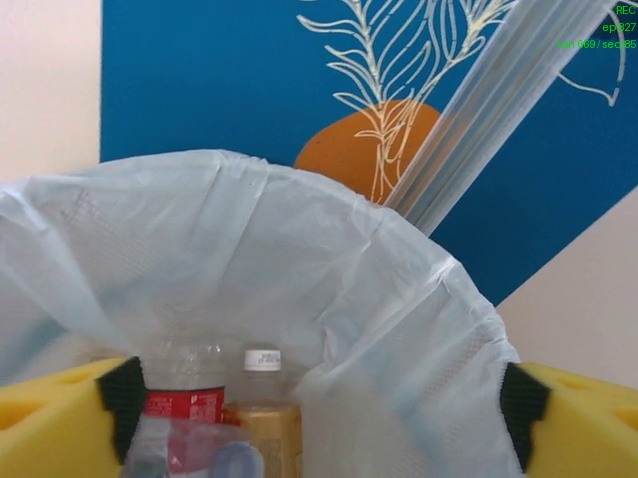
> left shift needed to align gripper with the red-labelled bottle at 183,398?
Yes
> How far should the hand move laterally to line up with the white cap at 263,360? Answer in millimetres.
47 mm left
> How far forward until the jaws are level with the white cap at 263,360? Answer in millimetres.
175 mm
